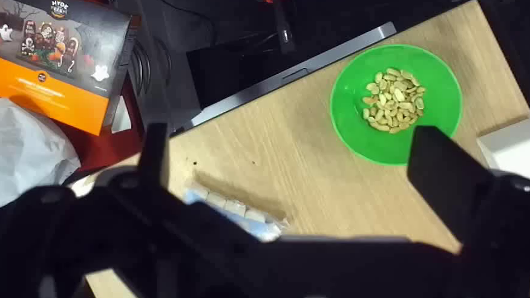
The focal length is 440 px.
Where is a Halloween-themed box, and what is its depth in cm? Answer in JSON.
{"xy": [47, 39], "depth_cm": 88.6}
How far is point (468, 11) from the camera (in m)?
0.60
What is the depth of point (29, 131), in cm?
85.5
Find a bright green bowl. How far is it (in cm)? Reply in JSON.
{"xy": [380, 146], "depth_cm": 60.8}
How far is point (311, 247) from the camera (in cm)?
9.3
